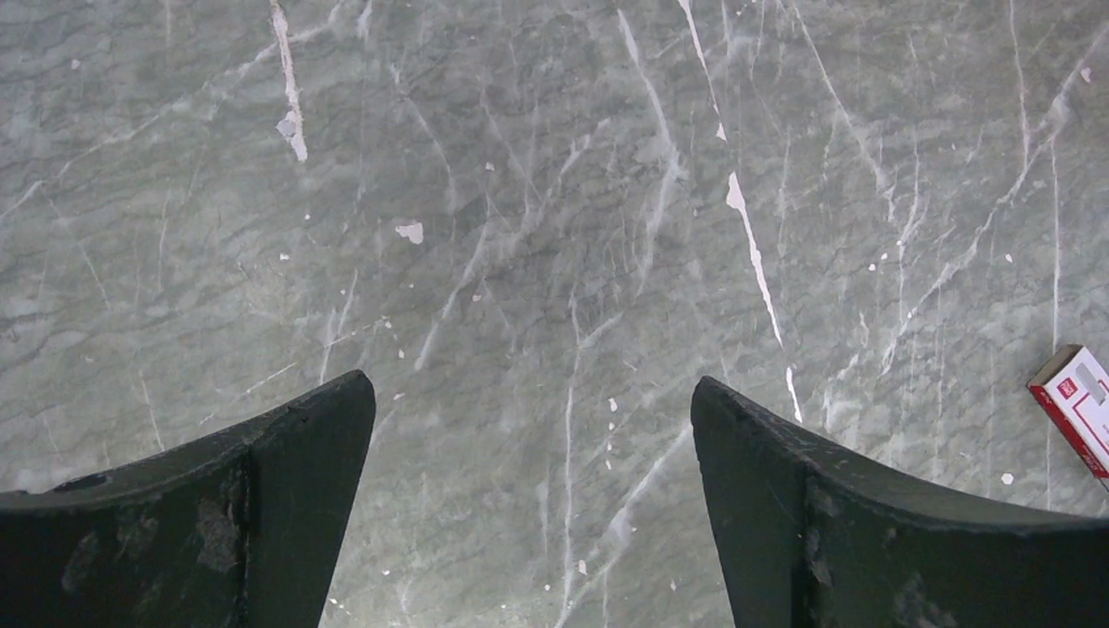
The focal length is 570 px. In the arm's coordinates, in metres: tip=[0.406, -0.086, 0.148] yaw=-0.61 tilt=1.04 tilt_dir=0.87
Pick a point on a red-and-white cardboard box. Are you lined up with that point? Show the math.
Red-and-white cardboard box: at (1069, 386)
Going straight down, the gripper lands at: (500, 391)
Offset right in the image: about 0.324 m
Offset up in the image: about 0.007 m
Image right, in the arm's axes = (cos(yaw), sin(yaw)) = (cos(-0.61), sin(-0.61)) = (0.820, -0.573)
Image up, in the arm's axes = (-sin(yaw), cos(yaw)) = (0.573, 0.820)
Move = offset right * image right + offset up * image up = 0.324 * (0.820, -0.573) + 0.007 * (0.573, 0.820) = (0.270, -0.180) m
New position = tip + move = (0.406, -0.086) + (0.270, -0.180) = (0.676, -0.266) m
Length of the move = sqrt(0.270^2 + (-0.180)^2) = 0.324 m
Lined up (within 0.02 m)? 0.324 >= 0.02, so no
